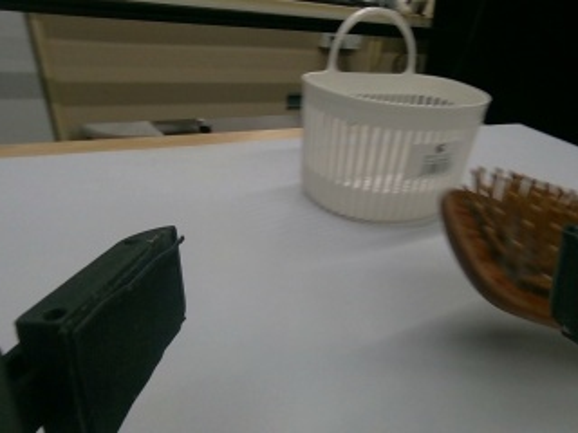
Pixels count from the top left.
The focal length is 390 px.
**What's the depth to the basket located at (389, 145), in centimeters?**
The basket located at (389, 145) sits about 28 cm away.

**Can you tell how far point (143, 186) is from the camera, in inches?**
I'd say 14 in.

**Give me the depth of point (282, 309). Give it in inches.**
Point (282, 309) sits about 9 in away.

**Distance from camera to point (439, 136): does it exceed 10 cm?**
Yes.

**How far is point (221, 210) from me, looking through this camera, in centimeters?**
Approximately 33 cm.

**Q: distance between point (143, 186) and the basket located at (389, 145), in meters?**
I'd say 0.21 m.

